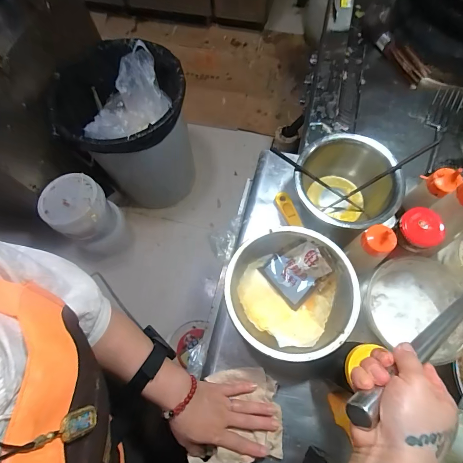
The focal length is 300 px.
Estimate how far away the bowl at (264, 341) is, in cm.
52.9
